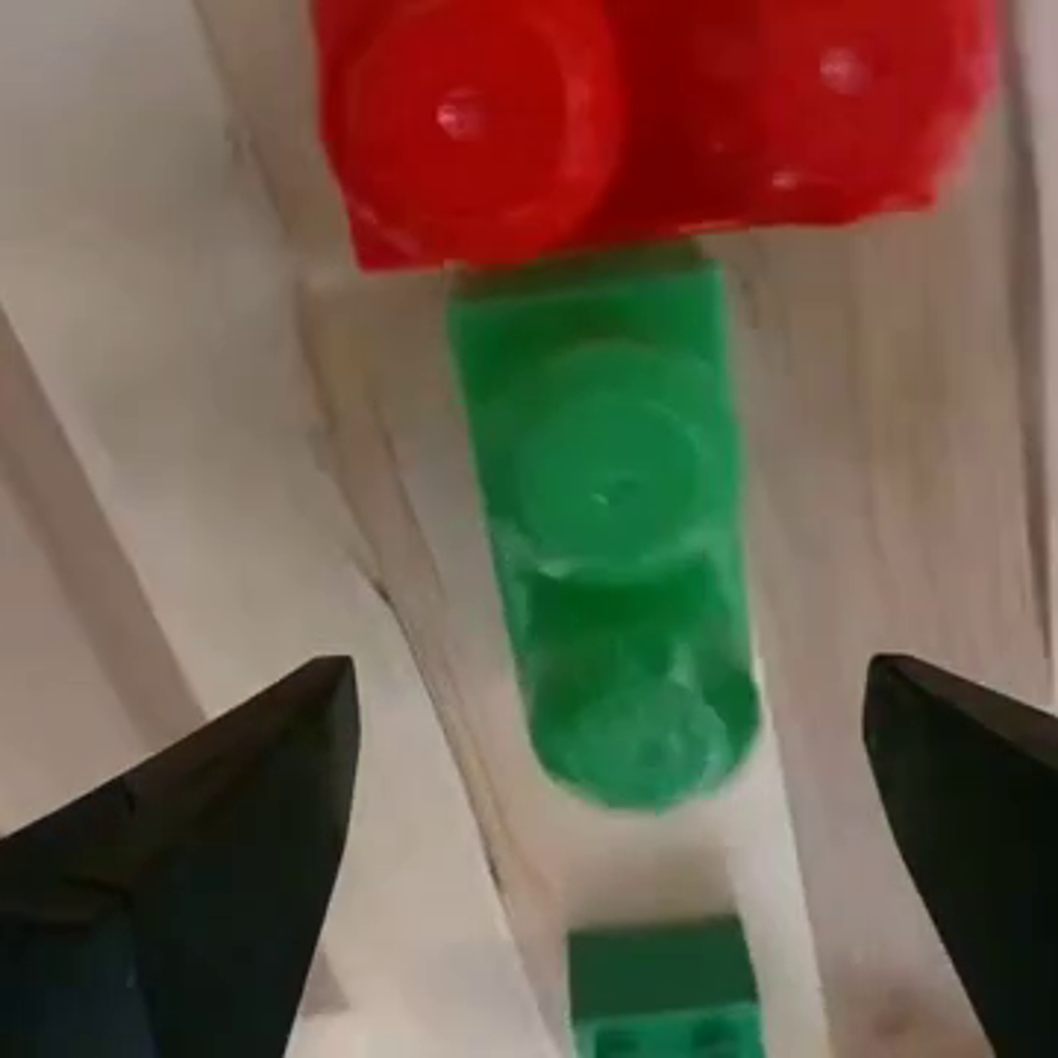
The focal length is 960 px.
Query: Edge to edge, how wide is the green two-stud brick seen at (612, 559)?
Result: Approx. 3 centimetres.
Query: what depth is the green two-stud brick seen at (612, 559) at
Result: Approx. 10 centimetres.
Query: camera to the red brick seen at (648, 113) distance pls
Result: Approx. 9 centimetres.
Query: How long is the green two-stud brick seen at (612, 559) physically?
Result: Approx. 6 centimetres.
